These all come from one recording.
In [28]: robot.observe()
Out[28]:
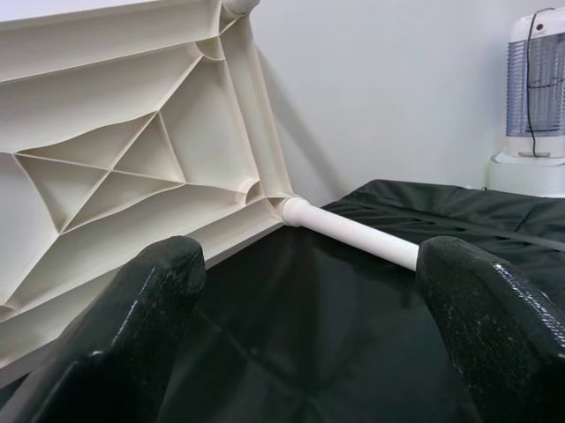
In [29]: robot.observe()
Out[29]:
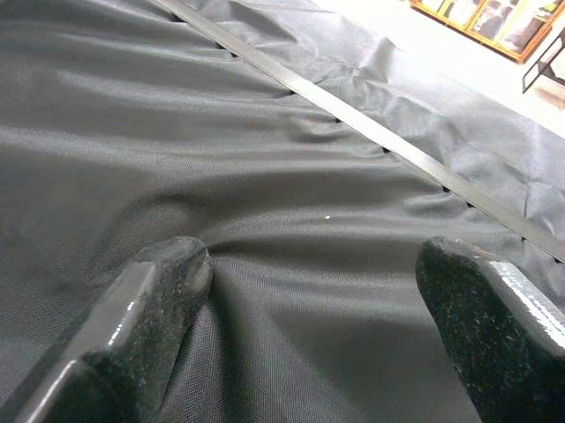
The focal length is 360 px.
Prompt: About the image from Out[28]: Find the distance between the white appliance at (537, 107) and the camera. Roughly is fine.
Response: Somewhere near 114 centimeters.

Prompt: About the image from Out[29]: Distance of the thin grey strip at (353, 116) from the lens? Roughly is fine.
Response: 26 centimeters or so.

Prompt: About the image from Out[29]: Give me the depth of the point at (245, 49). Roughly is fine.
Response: Estimated at 28 centimeters.

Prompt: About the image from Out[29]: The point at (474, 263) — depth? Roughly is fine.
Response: That's 7 centimeters.

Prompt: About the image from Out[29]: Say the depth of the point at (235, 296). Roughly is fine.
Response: About 10 centimeters from the camera.

